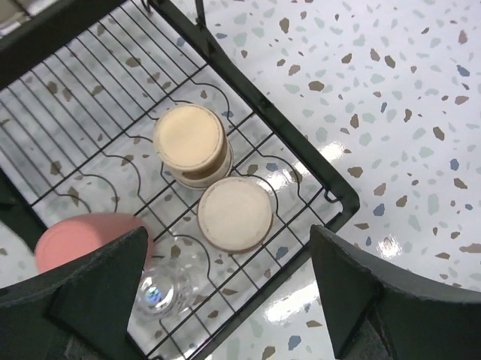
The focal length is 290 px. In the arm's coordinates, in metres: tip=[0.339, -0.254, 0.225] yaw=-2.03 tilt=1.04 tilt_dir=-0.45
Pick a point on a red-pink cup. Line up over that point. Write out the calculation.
Red-pink cup: at (83, 236)
Spot straight below the gripper: (235, 234)
Offset right in the image ≈ -0.118 m
Offset up in the image ≈ -0.003 m
Image right, in the arm's axes = (cos(yaw), sin(yaw)) = (cos(-2.03), sin(-2.03)) = (-0.443, -0.896)
Image up, in the arm's axes = (-sin(yaw), cos(yaw)) = (0.896, -0.443)
Move = offset right × image right + offset up × image up = -0.118 × (-0.443, -0.896) + (-0.003) × (0.896, -0.443) = (0.050, 0.107) m
Goal = tip + move = (0.339, -0.254) + (0.050, 0.107) = (0.389, -0.147) m
Distance to move = √(0.050² + 0.107²) = 0.118 m
Lined up before moving (within 0.02 m)? 0.118 ≥ 0.02, so no
